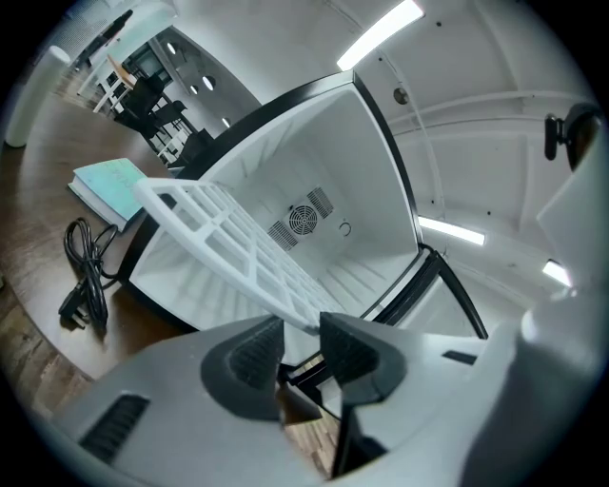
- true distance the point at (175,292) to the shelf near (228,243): 20.2 cm.
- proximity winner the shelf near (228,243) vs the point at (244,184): The shelf near (228,243).
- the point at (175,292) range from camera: 18.6 cm.
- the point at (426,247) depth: 28.3 cm.
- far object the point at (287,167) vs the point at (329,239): The point at (329,239).
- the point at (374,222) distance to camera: 36.6 cm.
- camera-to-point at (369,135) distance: 18.3 cm.
